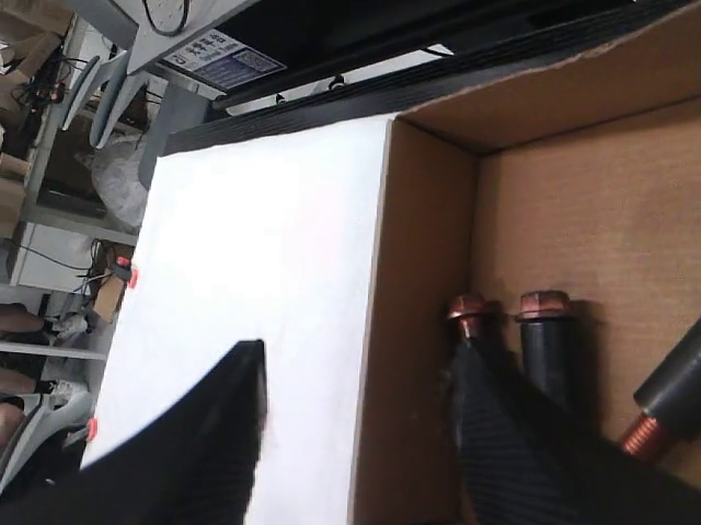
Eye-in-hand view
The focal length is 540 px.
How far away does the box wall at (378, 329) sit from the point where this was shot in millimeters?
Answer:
193 millimetres
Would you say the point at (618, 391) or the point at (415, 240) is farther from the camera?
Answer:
the point at (415, 240)
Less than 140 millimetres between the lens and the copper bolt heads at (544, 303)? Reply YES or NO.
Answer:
NO
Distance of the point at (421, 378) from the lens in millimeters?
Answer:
201 millimetres
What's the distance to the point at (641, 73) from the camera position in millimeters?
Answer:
160 millimetres
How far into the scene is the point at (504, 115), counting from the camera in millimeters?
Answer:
196 millimetres
